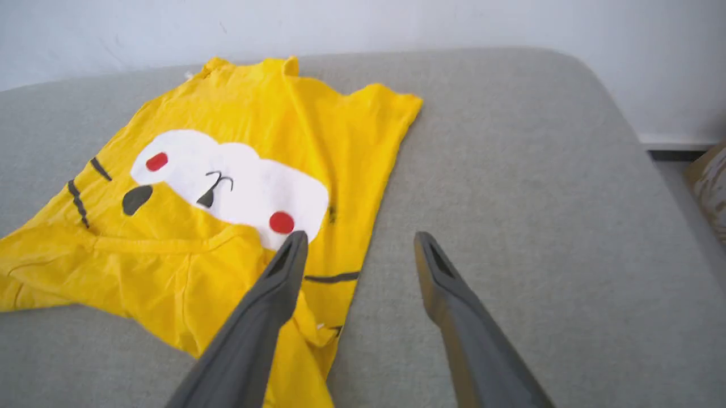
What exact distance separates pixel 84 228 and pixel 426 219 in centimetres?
31.2

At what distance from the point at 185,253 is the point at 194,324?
0.217 ft

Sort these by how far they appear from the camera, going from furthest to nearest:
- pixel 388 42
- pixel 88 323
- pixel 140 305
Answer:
pixel 388 42 > pixel 88 323 > pixel 140 305

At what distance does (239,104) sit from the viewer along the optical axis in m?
0.33

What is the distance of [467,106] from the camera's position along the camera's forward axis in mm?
315

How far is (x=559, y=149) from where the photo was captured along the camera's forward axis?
0.906 feet

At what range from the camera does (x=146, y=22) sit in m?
0.50

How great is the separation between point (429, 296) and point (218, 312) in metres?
0.17

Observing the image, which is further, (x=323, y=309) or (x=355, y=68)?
(x=355, y=68)

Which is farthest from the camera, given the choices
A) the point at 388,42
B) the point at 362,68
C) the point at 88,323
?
the point at 388,42

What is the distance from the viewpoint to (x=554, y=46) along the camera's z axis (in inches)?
18.48

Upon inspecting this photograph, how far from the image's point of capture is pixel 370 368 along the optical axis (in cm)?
19.6

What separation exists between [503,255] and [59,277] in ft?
1.20

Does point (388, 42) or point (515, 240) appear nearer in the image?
point (515, 240)

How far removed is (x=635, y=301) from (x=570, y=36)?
45.5 cm

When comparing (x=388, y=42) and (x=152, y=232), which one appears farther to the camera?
(x=388, y=42)

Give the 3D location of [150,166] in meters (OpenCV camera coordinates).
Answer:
(-0.224, -0.037, 0.292)

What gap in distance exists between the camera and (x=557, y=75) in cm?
34.5

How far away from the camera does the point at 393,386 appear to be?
190 millimetres

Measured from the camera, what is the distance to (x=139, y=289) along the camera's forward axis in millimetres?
205

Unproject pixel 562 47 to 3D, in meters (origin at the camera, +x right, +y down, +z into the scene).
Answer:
(0.346, -0.266, 0.469)

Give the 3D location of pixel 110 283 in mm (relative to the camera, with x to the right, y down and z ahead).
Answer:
(-197, 64, 213)

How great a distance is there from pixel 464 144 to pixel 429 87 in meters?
0.10
